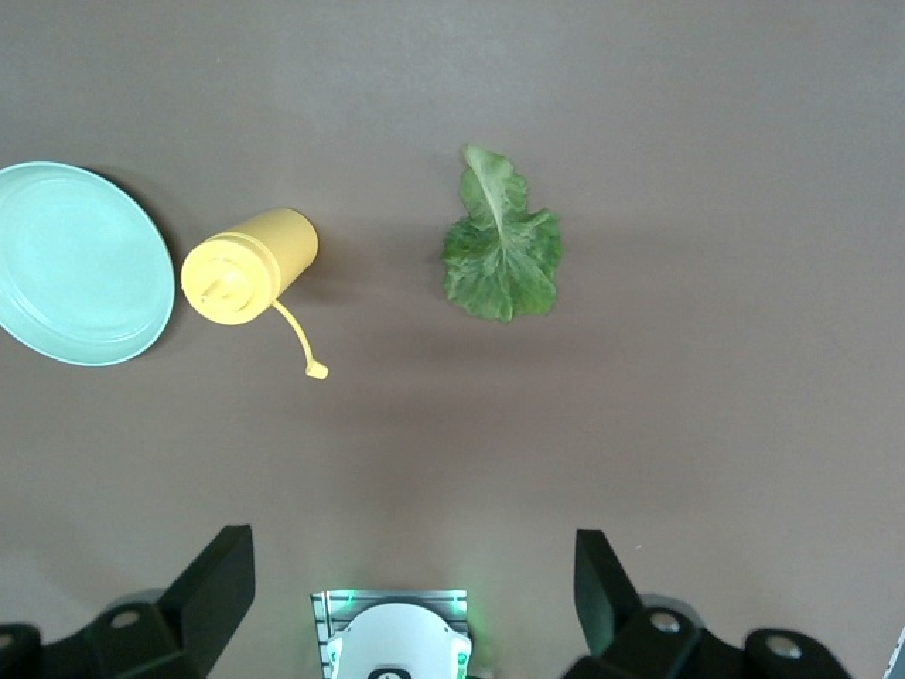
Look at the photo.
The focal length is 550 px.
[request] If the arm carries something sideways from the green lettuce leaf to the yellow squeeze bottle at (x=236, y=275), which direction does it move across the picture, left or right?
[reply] Left.
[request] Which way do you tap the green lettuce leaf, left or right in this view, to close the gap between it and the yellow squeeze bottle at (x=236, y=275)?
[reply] Left.
